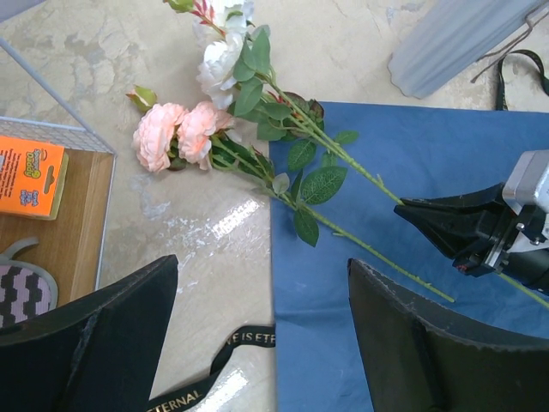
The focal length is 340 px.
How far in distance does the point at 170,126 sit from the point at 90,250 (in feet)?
0.52

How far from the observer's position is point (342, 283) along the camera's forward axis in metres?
0.41

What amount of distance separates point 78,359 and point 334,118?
418 mm

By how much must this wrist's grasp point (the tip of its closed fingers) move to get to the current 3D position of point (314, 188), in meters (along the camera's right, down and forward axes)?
(0.043, -0.045, 0.192)

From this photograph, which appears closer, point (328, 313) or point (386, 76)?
point (328, 313)

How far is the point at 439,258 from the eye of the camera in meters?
0.44

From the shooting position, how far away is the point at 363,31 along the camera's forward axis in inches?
18.61

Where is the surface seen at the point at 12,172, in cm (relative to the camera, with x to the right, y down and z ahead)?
(-25.1, -3.4, 31.0)

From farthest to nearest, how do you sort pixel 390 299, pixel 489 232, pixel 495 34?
1. pixel 495 34
2. pixel 489 232
3. pixel 390 299

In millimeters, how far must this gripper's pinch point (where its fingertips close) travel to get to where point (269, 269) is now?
257

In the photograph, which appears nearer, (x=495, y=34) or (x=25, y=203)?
(x=25, y=203)

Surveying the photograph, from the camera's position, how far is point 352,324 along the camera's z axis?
0.41m

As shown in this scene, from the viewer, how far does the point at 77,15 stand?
15.87 inches

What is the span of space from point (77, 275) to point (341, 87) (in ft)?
1.29

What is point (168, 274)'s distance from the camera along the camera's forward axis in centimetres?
13.5

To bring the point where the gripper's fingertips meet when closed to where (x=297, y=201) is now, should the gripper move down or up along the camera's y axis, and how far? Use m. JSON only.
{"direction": "up", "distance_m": 0.033}

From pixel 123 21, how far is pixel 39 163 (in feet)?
0.71

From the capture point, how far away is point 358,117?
451 mm

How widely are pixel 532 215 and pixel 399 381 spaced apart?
191mm

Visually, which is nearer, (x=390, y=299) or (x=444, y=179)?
(x=390, y=299)

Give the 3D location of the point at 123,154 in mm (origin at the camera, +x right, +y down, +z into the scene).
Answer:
(-183, -64, 389)

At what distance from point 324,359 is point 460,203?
0.23 meters

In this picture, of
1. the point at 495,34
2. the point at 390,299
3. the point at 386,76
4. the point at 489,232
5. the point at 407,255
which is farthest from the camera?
the point at 386,76

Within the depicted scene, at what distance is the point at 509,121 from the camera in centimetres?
49.1

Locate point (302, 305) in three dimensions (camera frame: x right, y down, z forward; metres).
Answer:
(0.027, 0.116, 0.399)

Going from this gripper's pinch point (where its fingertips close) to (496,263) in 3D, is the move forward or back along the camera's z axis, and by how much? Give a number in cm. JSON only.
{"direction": "forward", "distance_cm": 11.5}

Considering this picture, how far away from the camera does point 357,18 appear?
1.555ft
